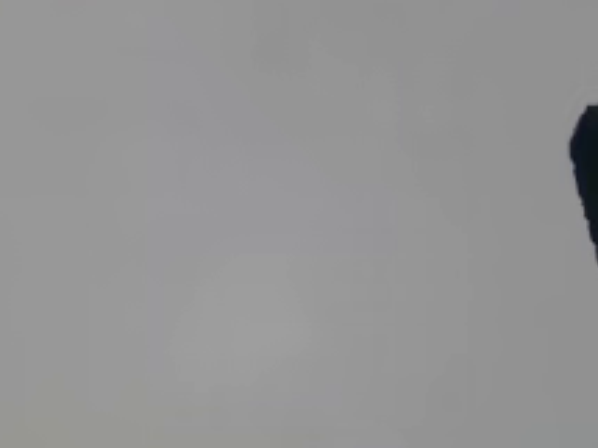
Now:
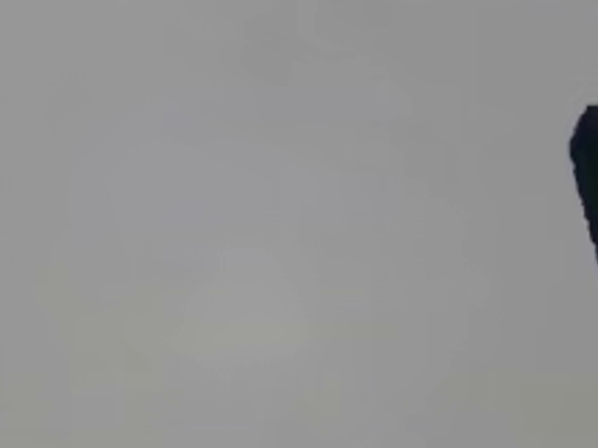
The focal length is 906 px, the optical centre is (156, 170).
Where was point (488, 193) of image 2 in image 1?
[490, 194]
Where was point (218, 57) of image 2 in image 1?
[219, 56]
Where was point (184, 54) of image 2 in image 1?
[186, 53]
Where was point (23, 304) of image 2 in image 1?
[23, 306]
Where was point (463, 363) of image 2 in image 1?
[465, 365]
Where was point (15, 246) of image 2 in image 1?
[15, 247]
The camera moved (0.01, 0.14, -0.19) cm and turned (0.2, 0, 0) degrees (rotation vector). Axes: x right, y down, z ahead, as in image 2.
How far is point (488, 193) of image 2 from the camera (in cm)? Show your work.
Match in image 1: (490, 194)
Lens distortion: small
Without the rotation = (490, 194) rotated by (-0.2, 0, 0) degrees = (490, 197)
Parallax in y = 197 − 193 = 4 px, too small to triangulate
Depth by eye ≈ 31.9 cm
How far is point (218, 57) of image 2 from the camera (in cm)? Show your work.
Match in image 1: (219, 56)
Lens distortion: small
Without the rotation = (219, 56) rotated by (-0.2, 0, 0) degrees = (219, 59)
Parallax in y = 59 − 57 = 2 px, too small to triangulate
Depth by eye ≈ 36.3 cm
